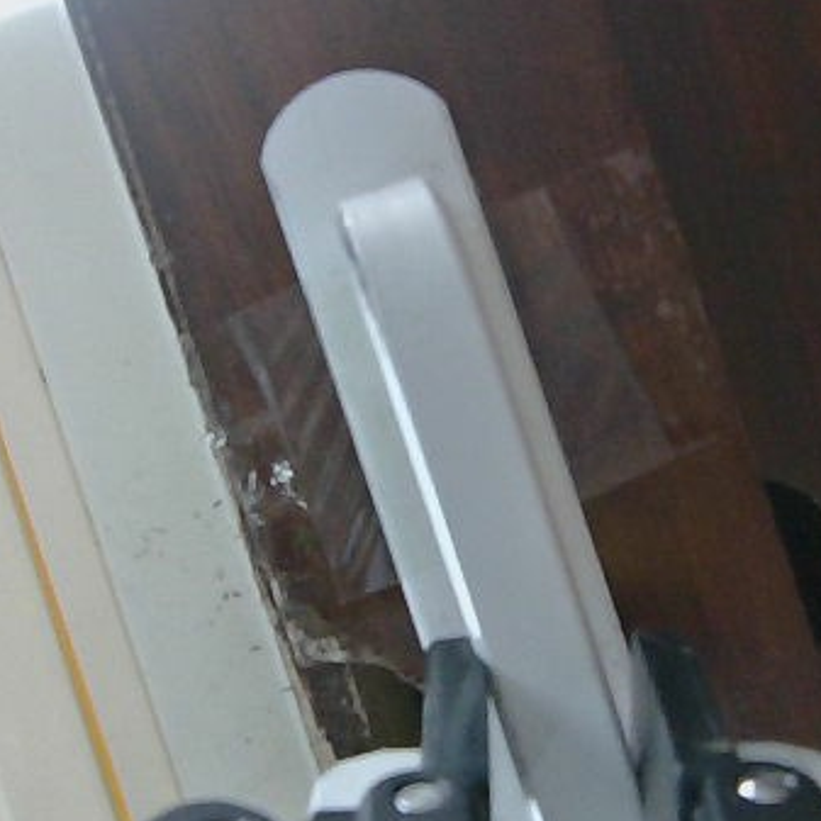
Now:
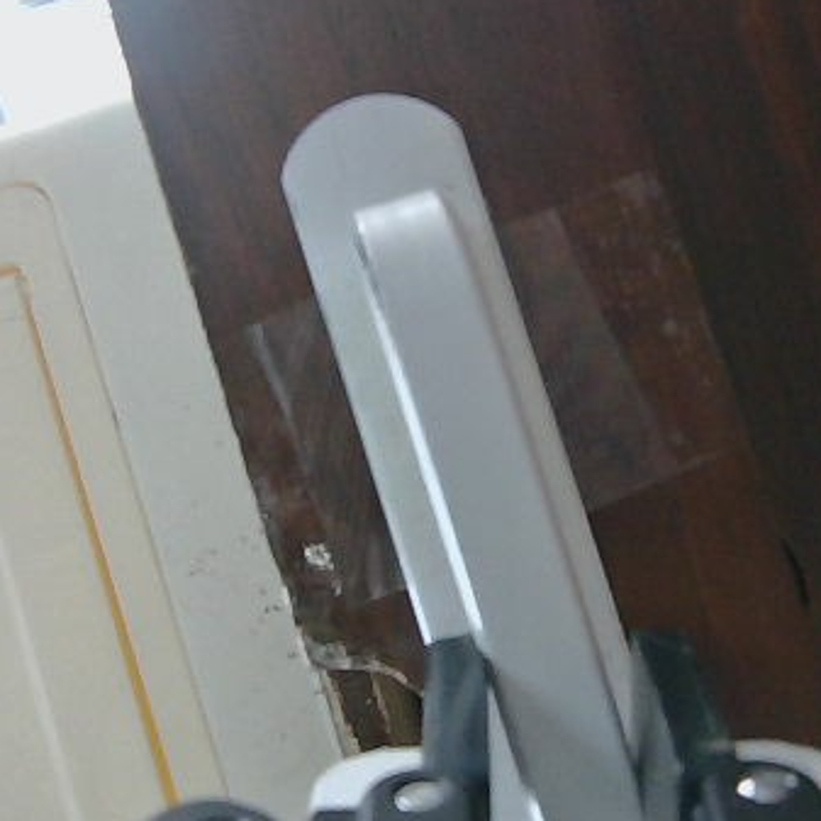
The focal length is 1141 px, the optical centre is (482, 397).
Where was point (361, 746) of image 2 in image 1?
[339, 748]
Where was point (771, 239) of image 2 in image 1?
[805, 157]
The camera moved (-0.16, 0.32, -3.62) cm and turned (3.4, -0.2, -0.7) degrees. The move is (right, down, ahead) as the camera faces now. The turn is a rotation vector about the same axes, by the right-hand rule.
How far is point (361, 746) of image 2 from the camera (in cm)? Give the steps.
Same point in image 1: (339, 748)
Lens distortion: small
With the camera's turn undone = (339, 748) rotated by (-3.4, 0.2, 0.7) degrees = (335, 822)
Disparity in y = 822 - 746 = 76 px
Pixels from centre = 822 - 397 = 425 px
Depth = (focal length × move down - pixels from centre × move ahead) / disparity = (1141 × 0.32 - 425 × (-3.62)) / 76 = (365.12 - (-1538.5)) / 76 = 1903.62 / 76 = 25.0 cm
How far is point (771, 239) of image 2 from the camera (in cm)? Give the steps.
Same point in image 1: (805, 157)
Lens distortion: small
With the camera's turn undone = (805, 157) rotated by (-3.4, 0.2, 0.7) degrees = (808, 231)
Disparity in x = 808 - 771 = 37 px
Pixels from centre = 808 - 482 = 326 px
Depth = (focal length × move right - pixels from centre × move ahead) / disparity = (1141 × (-0.16) - 326 × (-3.62)) / 37 = (-182.56 - (-1180.12)) / 37 = 997.56 / 37 = 27.0 cm
